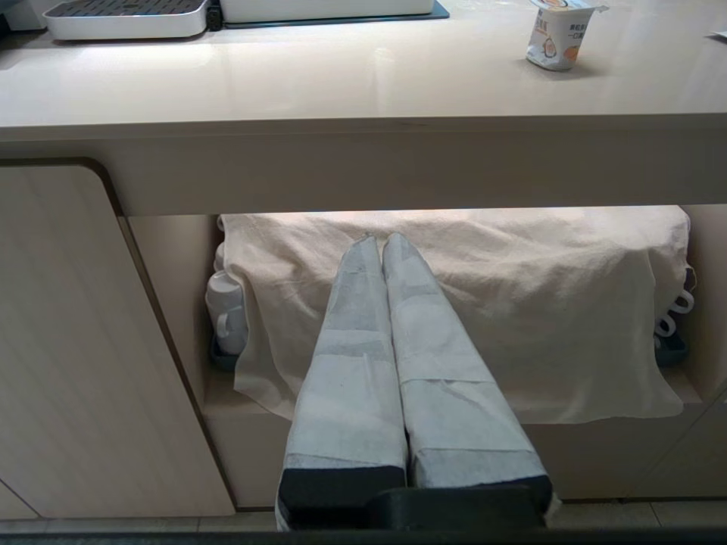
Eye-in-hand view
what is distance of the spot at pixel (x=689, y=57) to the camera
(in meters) 0.551 m
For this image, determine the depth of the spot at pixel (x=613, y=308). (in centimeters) 75.4 cm
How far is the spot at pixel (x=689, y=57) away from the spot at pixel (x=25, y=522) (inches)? 53.9 in
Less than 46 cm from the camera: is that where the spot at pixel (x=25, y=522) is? No
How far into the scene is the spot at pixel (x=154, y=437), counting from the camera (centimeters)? 76.6 cm
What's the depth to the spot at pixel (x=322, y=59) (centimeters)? 53.8 cm
